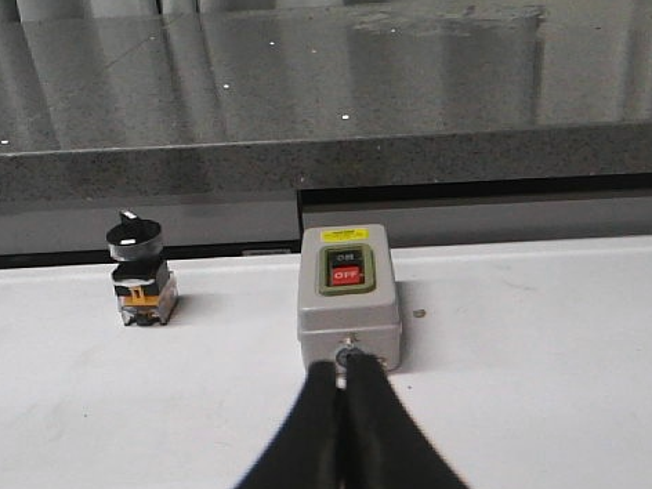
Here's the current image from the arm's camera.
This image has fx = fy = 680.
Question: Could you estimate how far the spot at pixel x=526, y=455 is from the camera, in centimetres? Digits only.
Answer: 33.6

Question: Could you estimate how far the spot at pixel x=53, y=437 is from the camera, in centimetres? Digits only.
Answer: 37.5

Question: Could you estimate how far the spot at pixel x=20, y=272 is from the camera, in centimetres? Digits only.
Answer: 53.8

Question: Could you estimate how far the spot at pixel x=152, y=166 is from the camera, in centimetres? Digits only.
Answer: 49.6

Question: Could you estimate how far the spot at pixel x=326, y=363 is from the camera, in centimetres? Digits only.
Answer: 11.1

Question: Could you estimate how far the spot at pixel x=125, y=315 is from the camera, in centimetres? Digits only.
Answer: 45.8

